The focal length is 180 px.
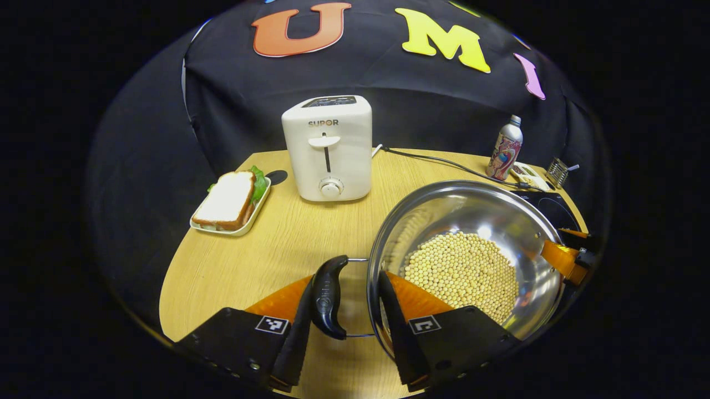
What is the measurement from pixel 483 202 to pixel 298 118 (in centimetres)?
26.2

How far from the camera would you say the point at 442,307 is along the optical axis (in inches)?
3.08

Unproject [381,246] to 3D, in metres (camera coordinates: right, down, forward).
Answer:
(0.022, 0.042, 0.141)

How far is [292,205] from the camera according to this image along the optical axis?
0.271 m

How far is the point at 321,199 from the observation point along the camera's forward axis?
0.261m

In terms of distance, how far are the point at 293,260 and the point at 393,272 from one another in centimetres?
11.8

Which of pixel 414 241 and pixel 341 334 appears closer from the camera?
pixel 341 334

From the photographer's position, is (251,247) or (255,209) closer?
(251,247)

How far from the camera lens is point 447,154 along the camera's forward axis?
1.343 ft

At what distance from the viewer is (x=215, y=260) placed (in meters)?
0.180

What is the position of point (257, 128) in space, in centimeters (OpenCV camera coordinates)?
(-28.9, -25.2, 43.0)

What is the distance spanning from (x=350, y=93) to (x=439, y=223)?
0.438 metres

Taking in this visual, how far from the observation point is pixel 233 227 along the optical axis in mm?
203

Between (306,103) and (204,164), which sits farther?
(204,164)

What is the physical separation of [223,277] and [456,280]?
0.941 ft

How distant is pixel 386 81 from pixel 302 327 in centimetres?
57.1

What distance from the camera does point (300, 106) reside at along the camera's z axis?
0.214 metres

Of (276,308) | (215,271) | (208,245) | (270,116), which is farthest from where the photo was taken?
(270,116)

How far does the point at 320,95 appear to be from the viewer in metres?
0.399

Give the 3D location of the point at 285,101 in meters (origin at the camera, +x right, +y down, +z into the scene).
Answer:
(-0.190, -0.320, 0.391)

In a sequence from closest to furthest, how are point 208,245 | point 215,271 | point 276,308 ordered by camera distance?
point 276,308 < point 215,271 < point 208,245

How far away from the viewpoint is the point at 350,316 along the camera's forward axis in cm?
14.5

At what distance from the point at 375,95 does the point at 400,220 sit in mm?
438
